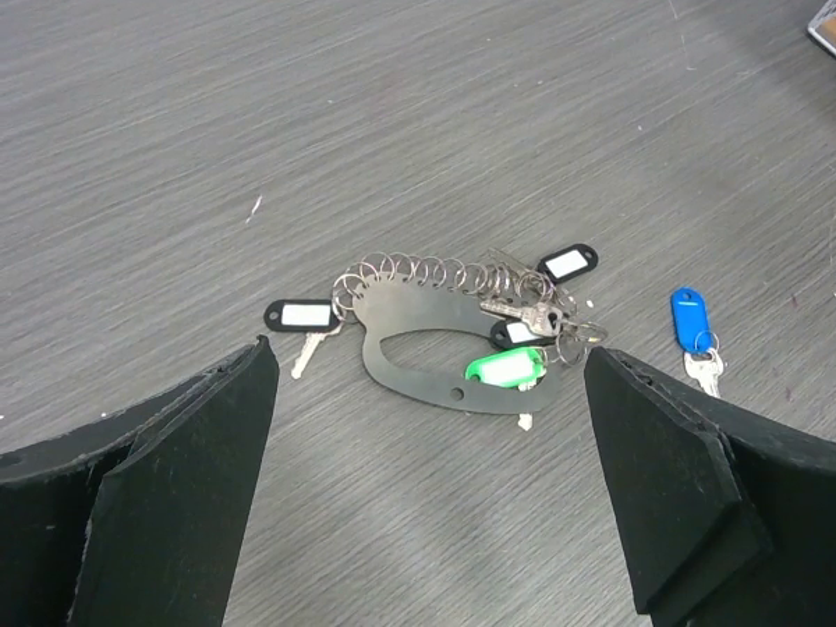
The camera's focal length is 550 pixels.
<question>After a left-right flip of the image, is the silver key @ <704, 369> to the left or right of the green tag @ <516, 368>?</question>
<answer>left</answer>
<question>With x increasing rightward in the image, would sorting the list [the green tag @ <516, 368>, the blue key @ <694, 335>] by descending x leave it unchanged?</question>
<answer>no</answer>
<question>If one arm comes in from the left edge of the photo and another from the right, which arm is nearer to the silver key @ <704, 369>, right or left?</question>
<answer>right</answer>
